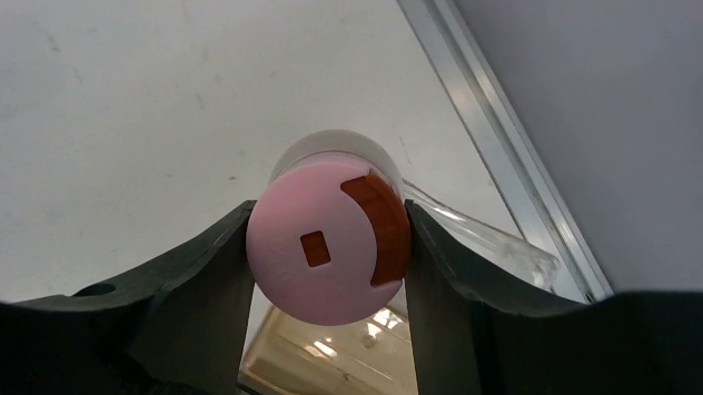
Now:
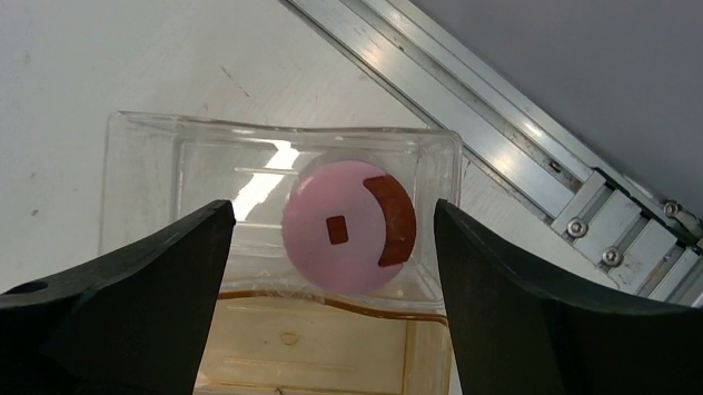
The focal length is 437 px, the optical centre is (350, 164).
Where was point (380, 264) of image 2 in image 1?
moved
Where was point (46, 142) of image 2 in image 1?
[261, 135]
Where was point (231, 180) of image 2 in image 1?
hidden
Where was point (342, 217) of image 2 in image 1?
moved
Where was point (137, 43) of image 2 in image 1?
[351, 97]
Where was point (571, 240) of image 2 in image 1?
hidden
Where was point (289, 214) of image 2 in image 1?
moved
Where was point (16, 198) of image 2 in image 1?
[224, 163]
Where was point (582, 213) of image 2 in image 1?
hidden
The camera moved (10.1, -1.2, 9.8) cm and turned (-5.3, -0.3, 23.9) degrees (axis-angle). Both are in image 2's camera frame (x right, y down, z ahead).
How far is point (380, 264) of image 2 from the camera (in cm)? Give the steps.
Same point in image 1: it moved, so can't triangulate
Depth by eye ≈ 14.9 cm
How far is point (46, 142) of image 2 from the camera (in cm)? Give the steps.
Same point in image 1: (261, 135)
Lens distortion: small
Without the rotation = (261, 135) rotated by (5.3, 0.3, -23.9) degrees = (250, 134)
Parallax in x = 250 − 46 = 204 px
Pixels from centre = 250 − 350 = -100 px
Depth = (focal length × move right − pixels from centre × move ahead) ÷ parallax = (437 × 10.1 − (-100) × 9.8) ÷ 204 = (4413.7 − (-980)) ÷ 204 = 5393.7 ÷ 204 = 26.4 cm
